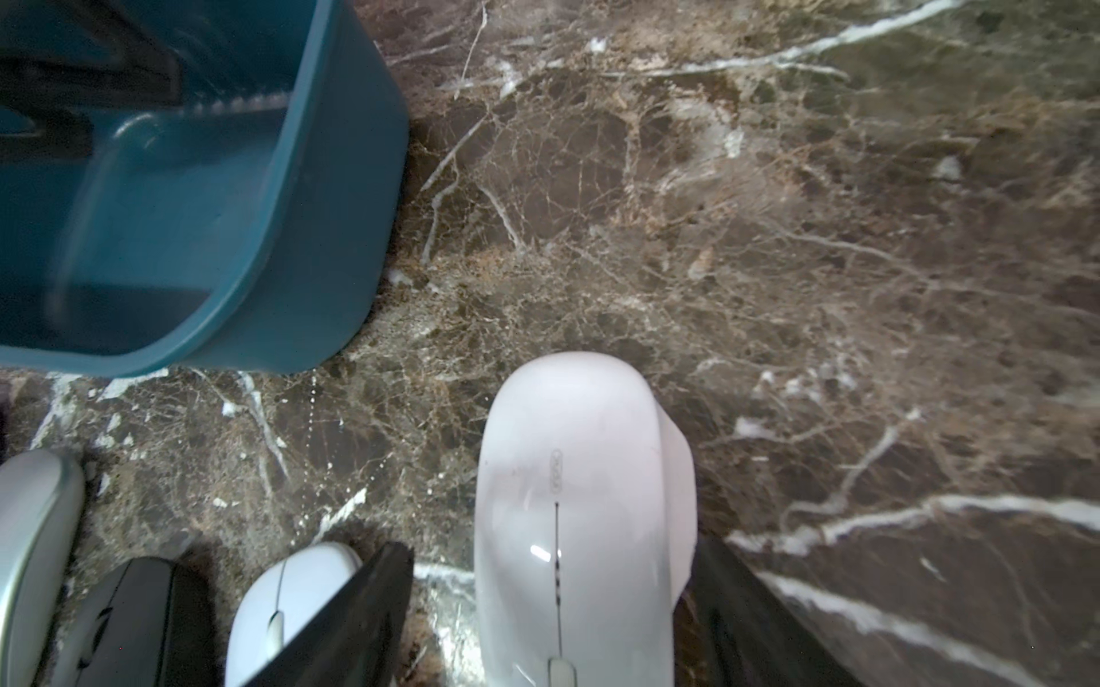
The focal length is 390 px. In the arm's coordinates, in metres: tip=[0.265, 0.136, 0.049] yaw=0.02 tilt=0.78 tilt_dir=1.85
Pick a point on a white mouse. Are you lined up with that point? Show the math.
White mouse: at (583, 476)
Going straight down, the gripper lands at: (555, 557)
Gap right in the picture ≈ 0.008 m
Gap up in the picture ≈ 0.020 m
Picture right, in the arm's axes = (cos(yaw), sin(yaw)) = (cos(0.02), sin(0.02)) = (1.000, 0.020)
Picture up, in the arm's axes = (-sin(yaw), cos(yaw)) = (-0.020, 1.000)
Move = gap right × picture right + gap up × picture up = 0.008 × (1.000, 0.020) + 0.020 × (-0.020, 1.000) = (0.008, 0.020) m
New position = tip + move = (0.265, 0.136) + (0.008, 0.020) = (0.273, 0.156) m
Length of the move = √(0.008² + 0.020²) = 0.022 m
Lined up (within 0.02 m)? 0.022 ≥ 0.02, so no
